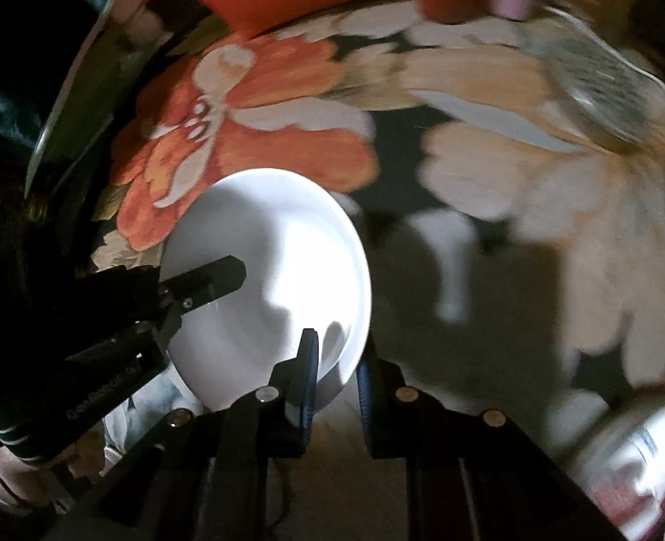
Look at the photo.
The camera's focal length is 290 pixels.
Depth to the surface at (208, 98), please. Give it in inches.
Around 10.3 inches.

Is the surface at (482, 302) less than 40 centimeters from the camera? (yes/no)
yes

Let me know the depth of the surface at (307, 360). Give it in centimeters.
It's 9.6 centimeters away.

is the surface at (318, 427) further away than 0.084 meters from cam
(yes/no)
yes

